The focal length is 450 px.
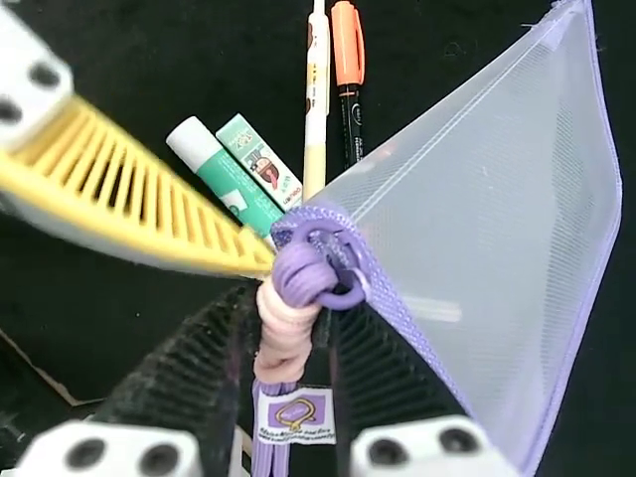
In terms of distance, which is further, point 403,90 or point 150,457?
point 403,90

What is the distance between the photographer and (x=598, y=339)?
274mm

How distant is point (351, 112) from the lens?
0.792 feet

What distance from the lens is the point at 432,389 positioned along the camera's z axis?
9.4 cm

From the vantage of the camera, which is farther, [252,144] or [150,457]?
[252,144]

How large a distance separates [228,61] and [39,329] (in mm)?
170

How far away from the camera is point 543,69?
0.808 ft

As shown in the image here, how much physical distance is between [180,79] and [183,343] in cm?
17.0

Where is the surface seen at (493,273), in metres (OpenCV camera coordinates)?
(0.090, 0.020, 0.225)

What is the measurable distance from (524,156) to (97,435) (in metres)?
0.221

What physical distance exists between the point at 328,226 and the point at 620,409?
0.902ft

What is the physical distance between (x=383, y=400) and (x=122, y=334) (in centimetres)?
18.8

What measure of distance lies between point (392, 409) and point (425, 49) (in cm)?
21.0

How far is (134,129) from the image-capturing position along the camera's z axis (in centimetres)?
23.2

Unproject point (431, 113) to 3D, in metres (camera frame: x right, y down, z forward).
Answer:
(0.062, -0.062, 0.234)

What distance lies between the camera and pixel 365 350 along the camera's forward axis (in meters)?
0.106

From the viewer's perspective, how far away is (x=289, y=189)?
9.26 inches

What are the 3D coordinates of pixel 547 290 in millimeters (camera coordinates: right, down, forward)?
(126, 31, 244)

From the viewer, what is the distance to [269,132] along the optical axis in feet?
0.788

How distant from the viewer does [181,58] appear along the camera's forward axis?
0.758 feet

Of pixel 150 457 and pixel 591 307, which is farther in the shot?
pixel 591 307
